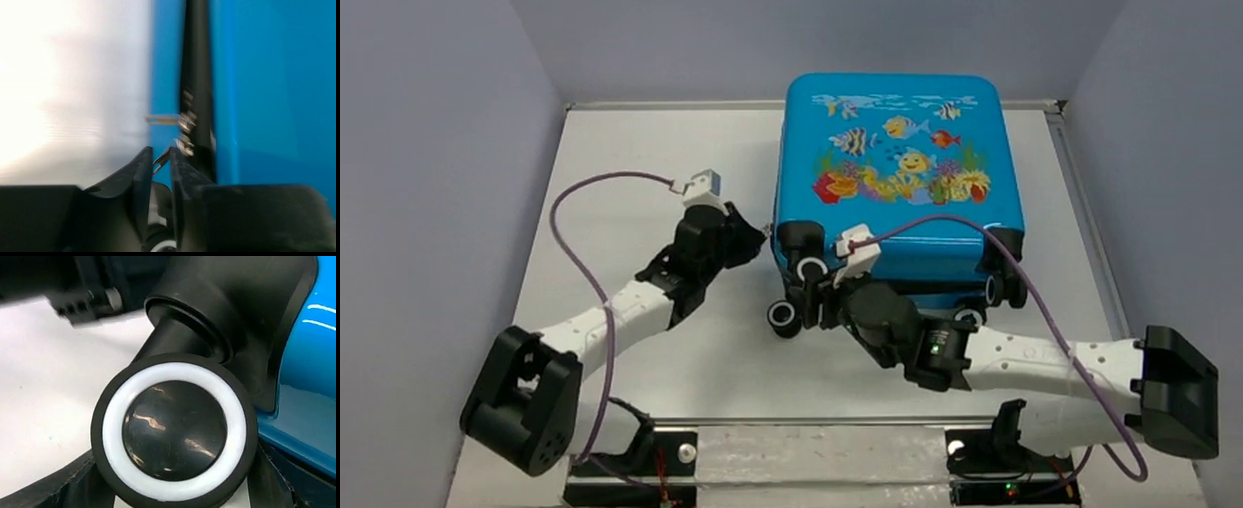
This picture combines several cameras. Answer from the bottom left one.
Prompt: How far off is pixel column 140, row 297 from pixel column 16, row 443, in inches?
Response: About 10.2 inches, straight-line.

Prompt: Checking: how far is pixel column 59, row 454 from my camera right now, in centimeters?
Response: About 36.6 centimeters.

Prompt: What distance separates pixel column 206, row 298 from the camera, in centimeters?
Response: 13.2 centimeters from the camera.

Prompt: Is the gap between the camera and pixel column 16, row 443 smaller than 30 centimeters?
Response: Nope.

